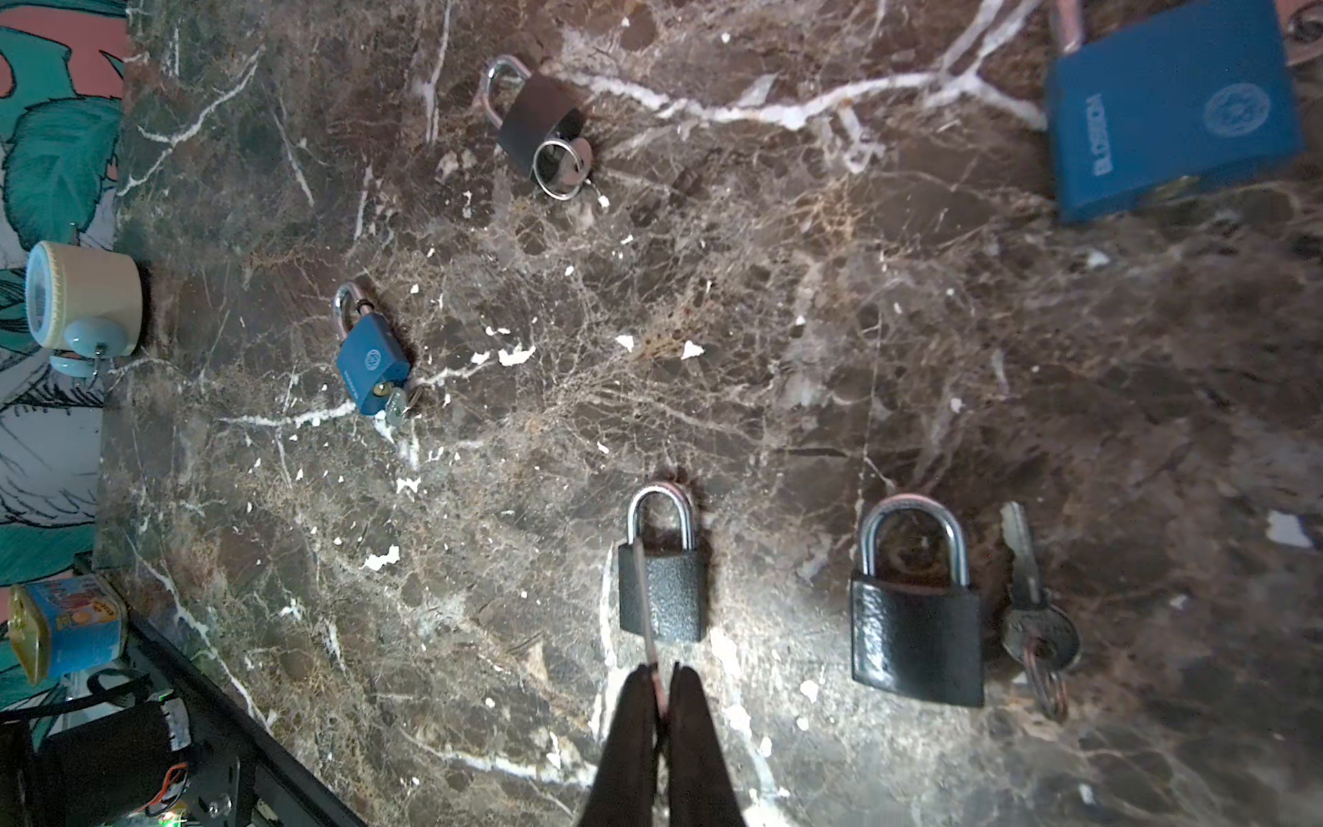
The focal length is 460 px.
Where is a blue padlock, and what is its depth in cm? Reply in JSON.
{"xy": [374, 363], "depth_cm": 23.3}
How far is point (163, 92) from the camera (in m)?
0.399
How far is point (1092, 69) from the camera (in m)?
0.106
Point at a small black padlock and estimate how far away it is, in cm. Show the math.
Pixel: (539, 125)
Endpoints: (504, 149), (571, 99)
Size in pixels = √((571 − 504)² + (149 − 99)²) = 84 px
Actual size ≈ 3.4 cm
Depth = focal length × actual size ÷ size in pixels = 460 × 3.4 ÷ 84 = 18.6 cm
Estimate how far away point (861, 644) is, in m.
0.130
